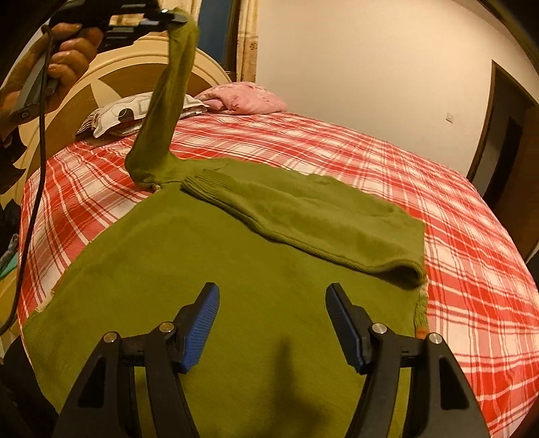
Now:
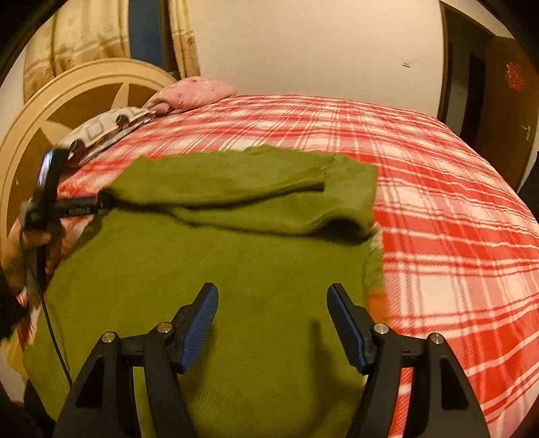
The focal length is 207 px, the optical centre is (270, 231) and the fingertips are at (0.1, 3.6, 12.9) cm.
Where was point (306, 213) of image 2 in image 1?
[376, 255]
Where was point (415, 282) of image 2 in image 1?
[446, 326]
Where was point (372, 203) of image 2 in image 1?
[423, 257]
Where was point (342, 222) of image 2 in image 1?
[405, 270]
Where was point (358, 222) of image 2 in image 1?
[419, 273]
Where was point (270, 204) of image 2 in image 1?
[344, 239]
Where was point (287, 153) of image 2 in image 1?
[351, 191]
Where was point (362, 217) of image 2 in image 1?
[422, 270]
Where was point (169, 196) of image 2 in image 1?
[243, 205]
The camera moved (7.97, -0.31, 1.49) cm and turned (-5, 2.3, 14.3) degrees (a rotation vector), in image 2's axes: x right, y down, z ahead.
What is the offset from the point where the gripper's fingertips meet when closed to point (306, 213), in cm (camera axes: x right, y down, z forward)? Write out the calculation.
Same point in image 1: (376, 255)
Lens distortion: too large to triangulate
Depth by eye ≈ 21.2 cm
Right of the camera = (x − centre x) × depth / focal length = (306 − 270) × 21.2 / 207 = 3.7 cm
Down from the camera = (y − centre y) × depth / focal length = (213 − 231) × 21.2 / 207 = -1.8 cm
Offset = (right, down, depth) − fingertips = (3.7, -1.8, 21.2) − (0.1, 3.6, 12.9) = (3.6, -5.4, 8.3) cm
Is that point where the fingertips would close? no
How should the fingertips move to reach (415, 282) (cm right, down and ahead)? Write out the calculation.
Same point in image 1: (446, 326)
Lens distortion: too large to triangulate
Depth by eye ≈ 15.3 cm
Right of the camera ≈ 13.6 cm
Down from the camera ≈ 4.7 cm
Offset = (right, down, depth) − fingertips = (13.6, 4.7, 15.3) − (0.1, 3.6, 12.9) = (13.5, 1.1, 2.4) cm
Is that point where the fingertips would close? no
